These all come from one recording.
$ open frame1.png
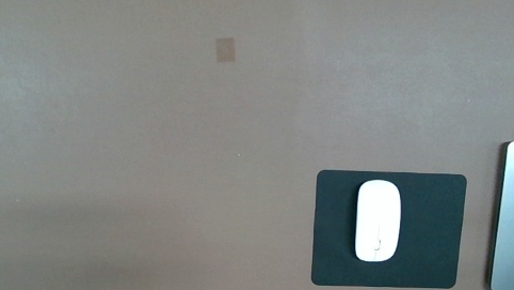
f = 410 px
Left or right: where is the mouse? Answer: Right
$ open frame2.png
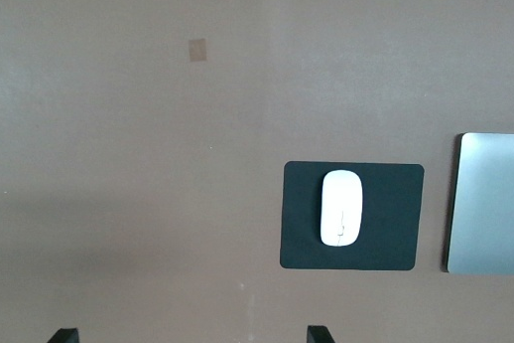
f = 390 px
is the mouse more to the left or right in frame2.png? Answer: Right
